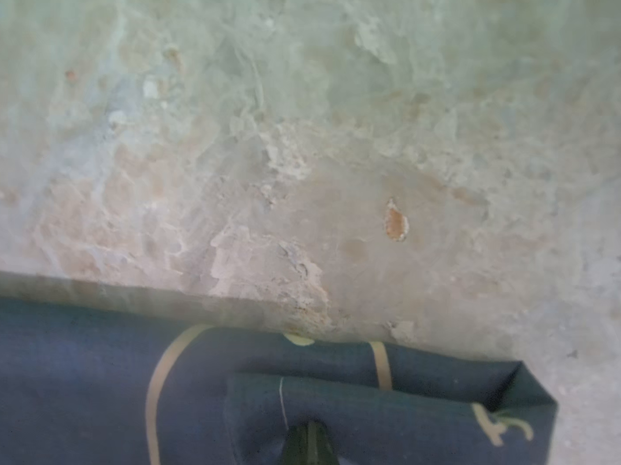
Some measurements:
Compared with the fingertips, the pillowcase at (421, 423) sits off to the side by 31 millimetres to the right.
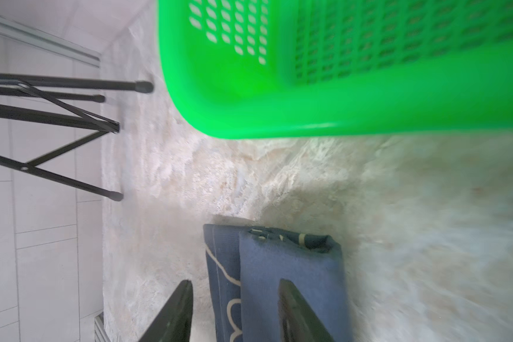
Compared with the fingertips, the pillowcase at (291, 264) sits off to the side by 40 millimetres to the right.
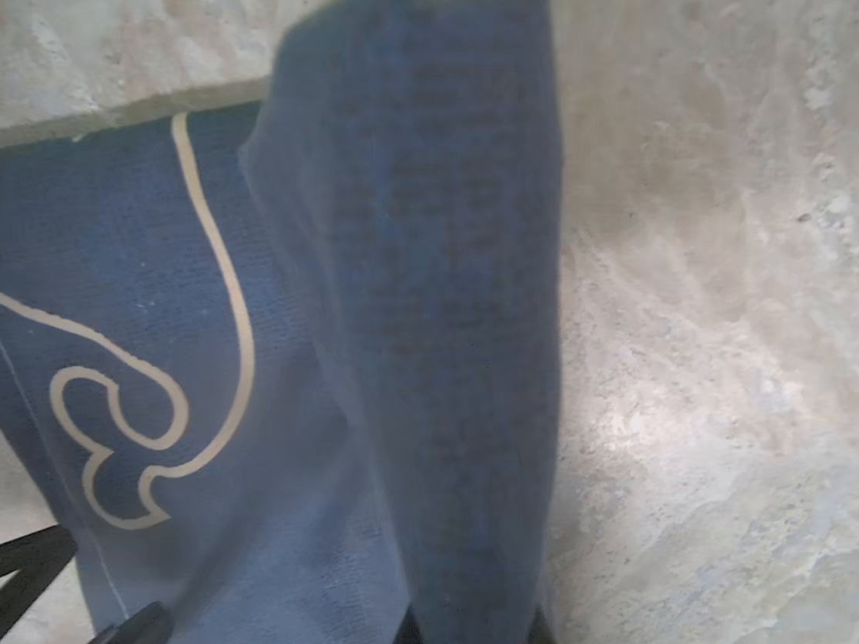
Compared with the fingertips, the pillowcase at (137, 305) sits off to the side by 120 millimetres to the left.
